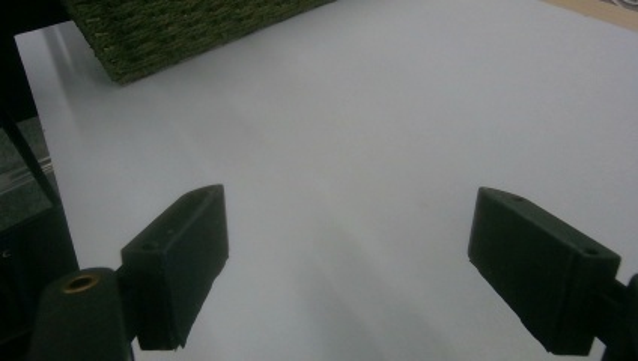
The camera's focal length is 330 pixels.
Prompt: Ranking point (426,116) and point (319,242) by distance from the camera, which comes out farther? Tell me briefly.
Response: Probably point (426,116).

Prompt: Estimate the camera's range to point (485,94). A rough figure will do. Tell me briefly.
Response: It's about 27 cm away.

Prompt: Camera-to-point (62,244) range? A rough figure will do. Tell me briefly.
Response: The camera is 29 cm from point (62,244).

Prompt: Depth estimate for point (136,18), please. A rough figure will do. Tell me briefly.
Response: About 28 cm.

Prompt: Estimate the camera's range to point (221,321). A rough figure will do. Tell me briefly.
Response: About 17 cm.

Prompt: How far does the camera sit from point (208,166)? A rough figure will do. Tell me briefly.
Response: 24 cm from the camera.

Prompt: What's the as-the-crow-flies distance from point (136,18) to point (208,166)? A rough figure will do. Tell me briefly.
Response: About 16 cm, straight-line.

